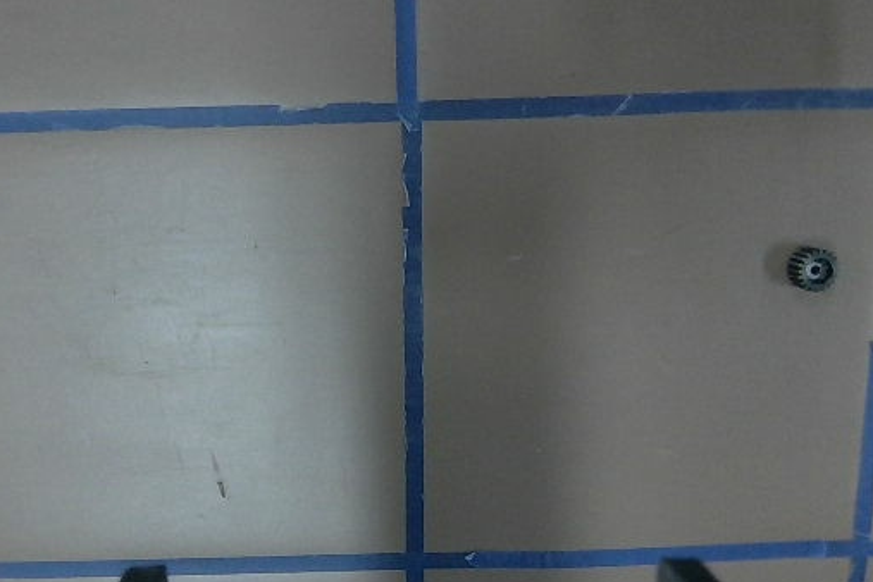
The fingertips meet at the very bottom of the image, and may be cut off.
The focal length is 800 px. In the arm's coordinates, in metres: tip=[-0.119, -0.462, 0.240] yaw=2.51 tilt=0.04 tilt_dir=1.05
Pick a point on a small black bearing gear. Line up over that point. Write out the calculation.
Small black bearing gear: at (813, 267)
Spot straight below the gripper: (371, 330)
Offset right in the image ≈ 0.222 m
Offset up in the image ≈ 0.029 m
Image right, in the arm's axes = (cos(yaw), sin(yaw)) = (cos(2.51), sin(2.51)) = (-0.807, 0.590)
Image up, in the arm's axes = (-sin(yaw), cos(yaw)) = (-0.590, -0.807)
Move = offset right · image right + offset up · image up = 0.222 · (-0.807, 0.590) + 0.029 · (-0.590, -0.807) = (-0.196, 0.108) m
New position = tip + move = (-0.119, -0.462) + (-0.196, 0.108) = (-0.315, -0.354) m
Distance to move = √((-0.196)² + 0.108²) = 0.224 m
Lined up before moving (within 0.02 m)? 0.224 ≥ 0.02, so no
